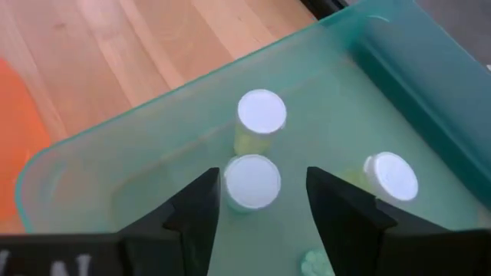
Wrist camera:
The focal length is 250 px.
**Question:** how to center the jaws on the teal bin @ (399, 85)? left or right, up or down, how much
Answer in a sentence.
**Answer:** That's 11.5 cm right and 2.5 cm up.

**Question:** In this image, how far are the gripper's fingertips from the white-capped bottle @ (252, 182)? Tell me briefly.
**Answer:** Something like 0.9 cm.

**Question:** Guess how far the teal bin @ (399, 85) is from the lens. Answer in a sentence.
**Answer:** It's 20.1 cm away.

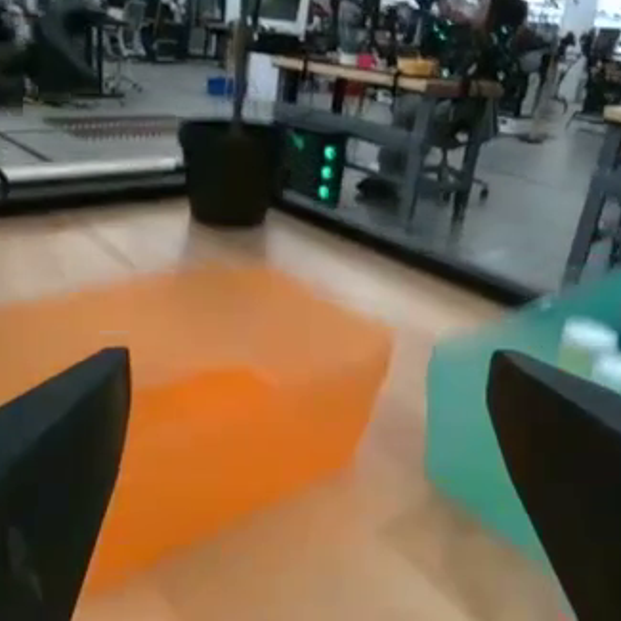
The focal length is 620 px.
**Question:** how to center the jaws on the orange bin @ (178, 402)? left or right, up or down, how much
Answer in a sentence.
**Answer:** That's 5.3 cm left and 13.0 cm down.

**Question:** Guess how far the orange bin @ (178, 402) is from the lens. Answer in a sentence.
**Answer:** It's 34.3 cm away.

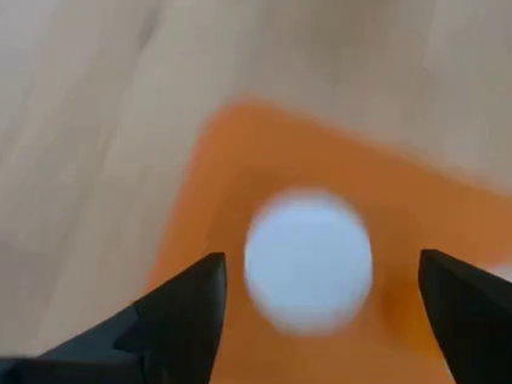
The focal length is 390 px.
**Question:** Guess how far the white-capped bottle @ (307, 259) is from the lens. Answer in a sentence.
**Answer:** It's 12.5 cm away.

